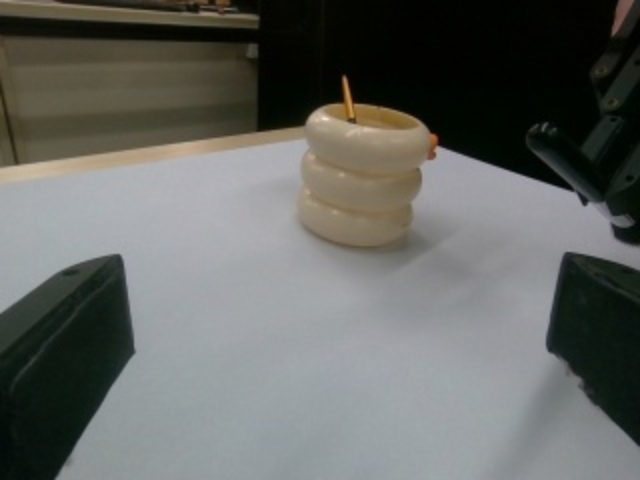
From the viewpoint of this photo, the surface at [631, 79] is 218 millimetres away.
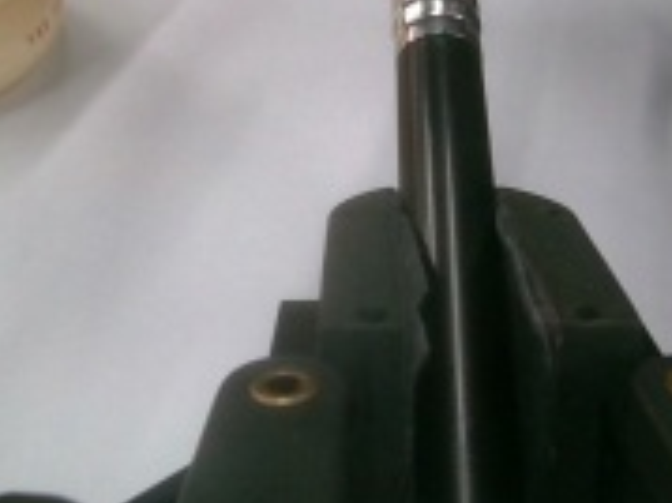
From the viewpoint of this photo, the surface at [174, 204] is 263 millimetres away.
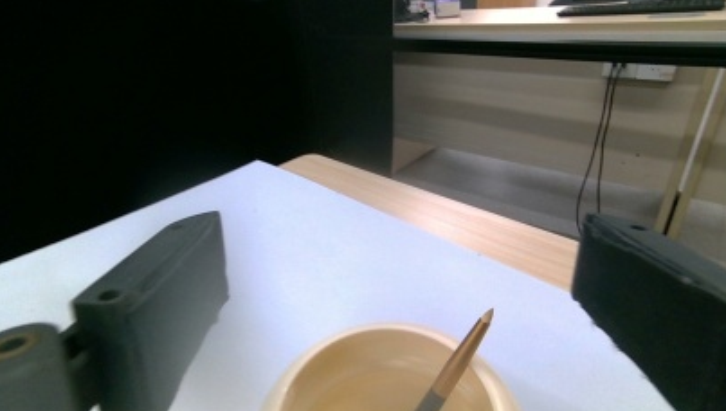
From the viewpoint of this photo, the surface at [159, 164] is 1182 millimetres away.
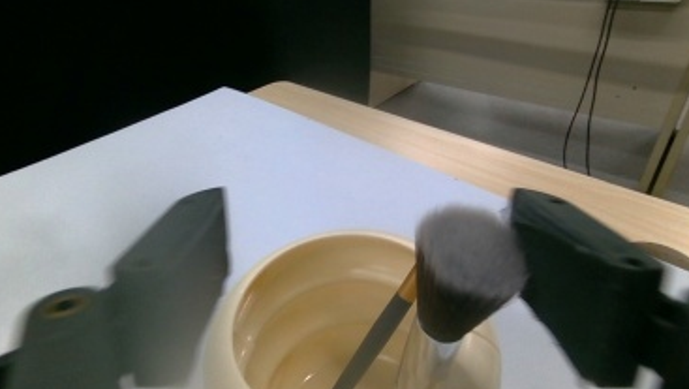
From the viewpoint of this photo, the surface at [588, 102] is 1283 millimetres away.
